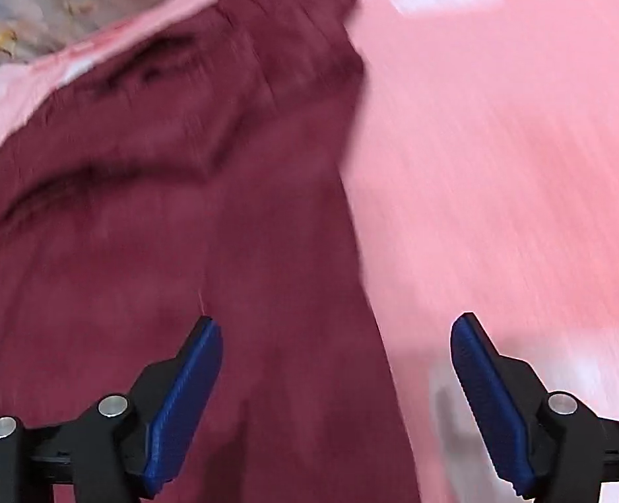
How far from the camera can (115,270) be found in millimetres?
228

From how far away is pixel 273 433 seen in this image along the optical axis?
14.4 cm

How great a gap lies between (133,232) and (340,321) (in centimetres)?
15.5

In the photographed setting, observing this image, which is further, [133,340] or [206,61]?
[206,61]

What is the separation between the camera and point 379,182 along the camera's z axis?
0.713 feet

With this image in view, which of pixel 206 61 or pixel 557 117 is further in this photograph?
pixel 206 61

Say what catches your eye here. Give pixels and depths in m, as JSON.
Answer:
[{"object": "jacket", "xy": [176, 253], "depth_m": 0.221}, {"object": "pink blanket", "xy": [598, 173], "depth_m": 0.169}]

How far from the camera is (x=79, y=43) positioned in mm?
601

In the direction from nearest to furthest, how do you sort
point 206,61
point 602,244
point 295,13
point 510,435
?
point 510,435 → point 602,244 → point 295,13 → point 206,61

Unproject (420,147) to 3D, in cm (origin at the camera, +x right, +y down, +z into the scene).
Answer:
(6.3, -5.9, 22.2)

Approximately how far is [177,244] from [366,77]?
0.174 meters

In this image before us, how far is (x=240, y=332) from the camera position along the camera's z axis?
0.177 metres

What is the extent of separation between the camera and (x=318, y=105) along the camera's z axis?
0.247m

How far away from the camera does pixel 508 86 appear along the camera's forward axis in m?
0.227

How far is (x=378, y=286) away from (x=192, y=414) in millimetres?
112

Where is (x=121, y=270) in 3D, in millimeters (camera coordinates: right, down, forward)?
(-113, 13, 226)

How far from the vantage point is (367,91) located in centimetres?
26.9

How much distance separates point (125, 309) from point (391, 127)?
18.9 centimetres
